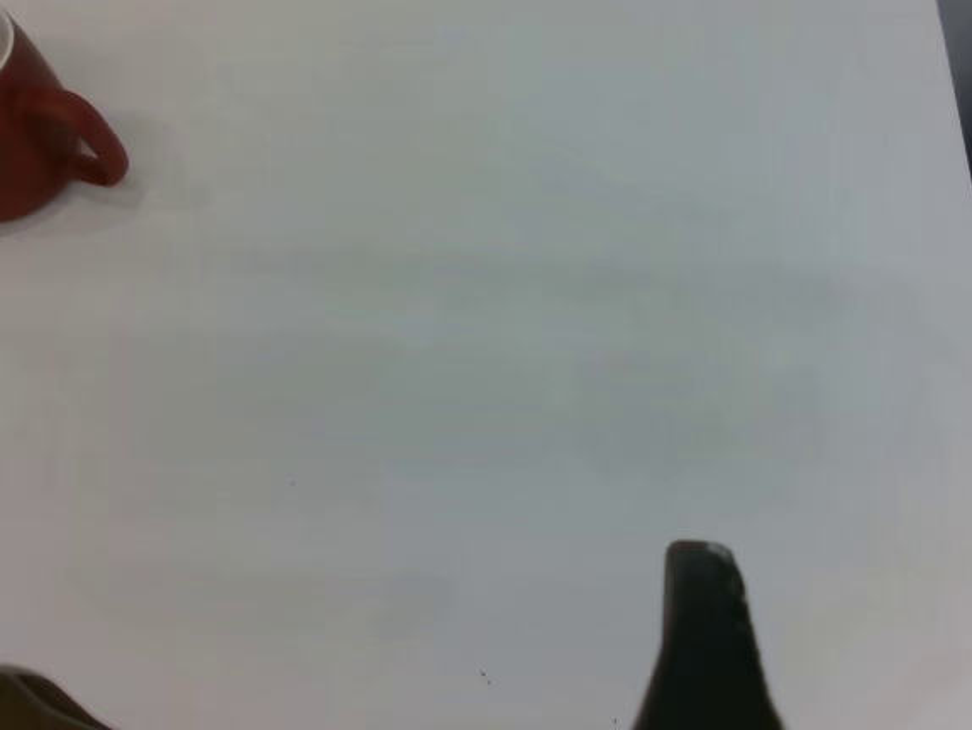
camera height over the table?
46.5 cm
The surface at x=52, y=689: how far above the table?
0.0 cm
